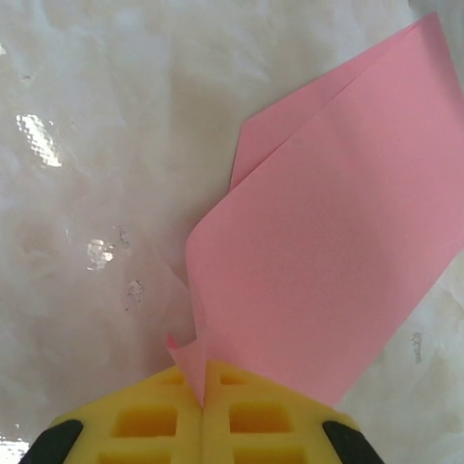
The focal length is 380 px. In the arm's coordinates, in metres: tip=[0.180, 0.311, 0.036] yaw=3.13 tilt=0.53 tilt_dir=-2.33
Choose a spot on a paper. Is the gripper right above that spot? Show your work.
Paper: pixel (363, 183)
Where the gripper would land: (168, 340)
Offset right in the picture ≈ 0.075 m
Offset up in the picture ≈ 0.051 m
Picture right, in the arm's axes = (cos(yaw), sin(yaw)) = (cos(3.13), sin(3.13)) = (-1.000, 0.012)
Picture up, in the arm's axes = (-sin(yaw), cos(yaw)) = (-0.012, -1.000)
Move = offset right × picture right + offset up × picture up = 0.075 × (-1.000, 0.012) + 0.051 × (-0.012, -1.000) = (-0.076, -0.050) m
New position = tip + move = (0.180, 0.311) + (-0.076, -0.050) = (0.104, 0.261) m
Length of the move = √((-0.076)² + (-0.050)²) = 0.091 m
Lined up (within 0.02 m)? 0.091 ≥ 0.02, so no
